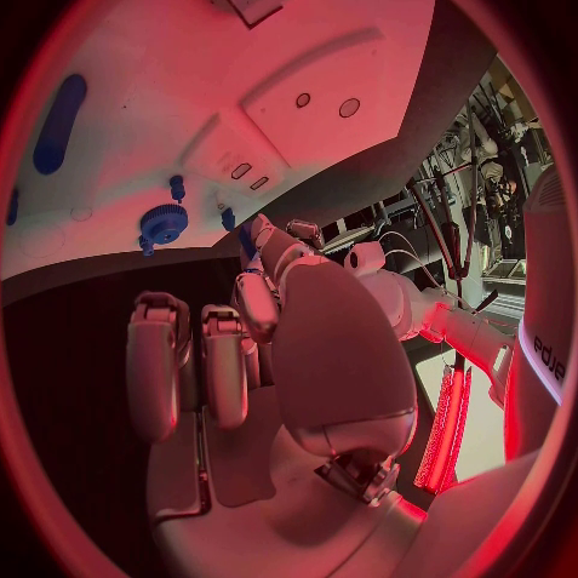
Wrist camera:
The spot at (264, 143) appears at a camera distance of 13.2 centimeters.
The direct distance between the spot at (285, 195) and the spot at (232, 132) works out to 17.2 centimeters.
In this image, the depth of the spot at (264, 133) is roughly 11.4 centimeters.
